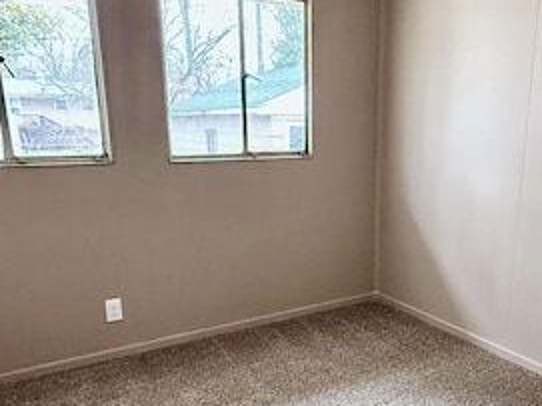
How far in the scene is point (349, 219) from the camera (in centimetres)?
352

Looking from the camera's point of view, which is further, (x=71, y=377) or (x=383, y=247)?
(x=383, y=247)

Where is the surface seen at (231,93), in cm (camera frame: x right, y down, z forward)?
(-19, -61, 310)

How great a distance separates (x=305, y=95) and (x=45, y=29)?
1409 mm

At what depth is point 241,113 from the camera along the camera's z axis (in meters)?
3.14

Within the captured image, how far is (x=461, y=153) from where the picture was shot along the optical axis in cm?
288

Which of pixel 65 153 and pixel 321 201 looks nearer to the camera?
pixel 65 153

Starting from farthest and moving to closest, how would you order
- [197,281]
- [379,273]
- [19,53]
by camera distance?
1. [379,273]
2. [197,281]
3. [19,53]

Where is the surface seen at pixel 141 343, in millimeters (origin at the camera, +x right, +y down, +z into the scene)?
(-710, 818, 3004)

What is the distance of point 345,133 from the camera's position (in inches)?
135

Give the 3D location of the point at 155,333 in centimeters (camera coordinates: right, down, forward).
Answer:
(-64, 77, 303)

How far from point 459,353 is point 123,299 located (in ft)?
6.29

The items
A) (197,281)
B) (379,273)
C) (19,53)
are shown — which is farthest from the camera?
(379,273)

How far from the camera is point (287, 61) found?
128 inches

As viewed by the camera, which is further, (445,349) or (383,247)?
(383,247)

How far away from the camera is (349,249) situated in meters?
3.56

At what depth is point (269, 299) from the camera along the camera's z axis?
333cm

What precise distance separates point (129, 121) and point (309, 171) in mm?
1109

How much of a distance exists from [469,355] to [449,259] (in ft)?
1.97

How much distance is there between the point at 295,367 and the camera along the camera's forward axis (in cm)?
272

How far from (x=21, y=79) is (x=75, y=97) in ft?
0.74

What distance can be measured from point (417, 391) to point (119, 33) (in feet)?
7.55

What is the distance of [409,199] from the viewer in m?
3.32
